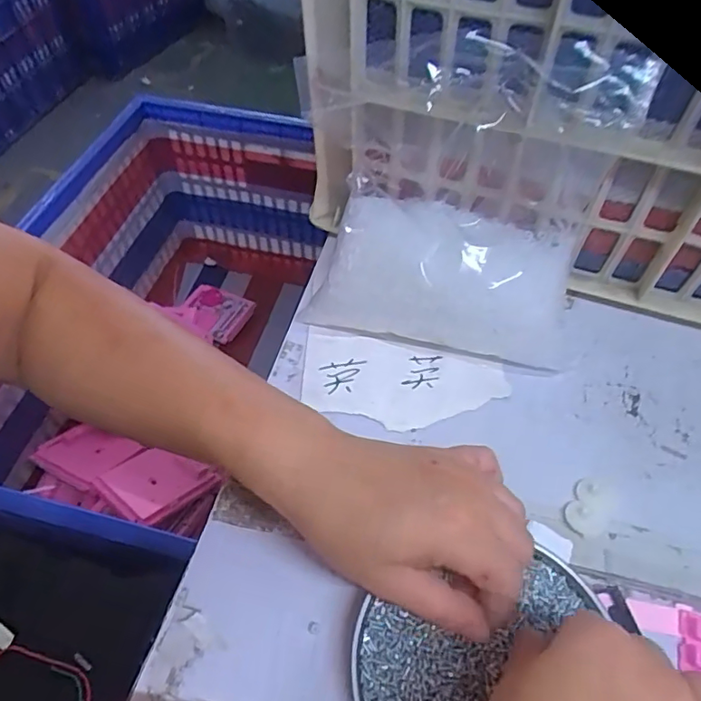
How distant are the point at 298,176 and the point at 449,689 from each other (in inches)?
39.52

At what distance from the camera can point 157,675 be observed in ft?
0.94

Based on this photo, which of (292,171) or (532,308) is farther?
(292,171)

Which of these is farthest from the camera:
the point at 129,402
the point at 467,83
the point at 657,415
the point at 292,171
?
the point at 292,171

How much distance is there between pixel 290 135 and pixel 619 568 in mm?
952

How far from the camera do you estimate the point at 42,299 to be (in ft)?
1.01

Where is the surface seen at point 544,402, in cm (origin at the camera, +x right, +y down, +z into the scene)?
(13.8, 3.7, 38.5)

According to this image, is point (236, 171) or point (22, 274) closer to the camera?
point (22, 274)

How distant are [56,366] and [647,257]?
41.2 centimetres

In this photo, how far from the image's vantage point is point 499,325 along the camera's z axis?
36.5 cm

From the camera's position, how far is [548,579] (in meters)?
0.30

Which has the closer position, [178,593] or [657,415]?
[178,593]

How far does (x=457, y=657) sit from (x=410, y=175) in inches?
12.84

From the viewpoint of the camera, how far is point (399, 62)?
345mm

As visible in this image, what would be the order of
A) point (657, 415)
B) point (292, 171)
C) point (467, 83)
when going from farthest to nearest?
1. point (292, 171)
2. point (657, 415)
3. point (467, 83)

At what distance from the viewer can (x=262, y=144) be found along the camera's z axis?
42.67 inches

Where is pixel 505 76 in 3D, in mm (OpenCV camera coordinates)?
(92, -163, 321)

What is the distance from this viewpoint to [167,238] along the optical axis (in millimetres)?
1365

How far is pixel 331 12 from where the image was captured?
1.146 feet

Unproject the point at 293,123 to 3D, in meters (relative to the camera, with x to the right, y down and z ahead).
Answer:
(-0.107, -0.428, 1.021)

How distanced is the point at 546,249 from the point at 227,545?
0.941 ft

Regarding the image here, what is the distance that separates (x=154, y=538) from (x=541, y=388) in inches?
17.10

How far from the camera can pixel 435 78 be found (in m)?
0.34
